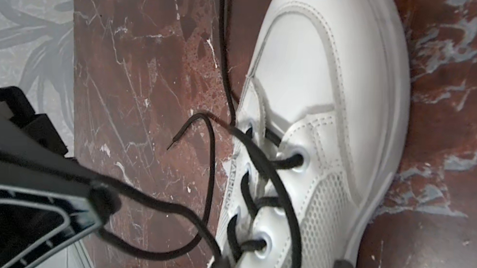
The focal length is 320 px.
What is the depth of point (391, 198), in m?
0.164
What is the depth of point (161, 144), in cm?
36.0
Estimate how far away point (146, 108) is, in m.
0.390
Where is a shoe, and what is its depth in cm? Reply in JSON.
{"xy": [324, 101], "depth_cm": 13.2}
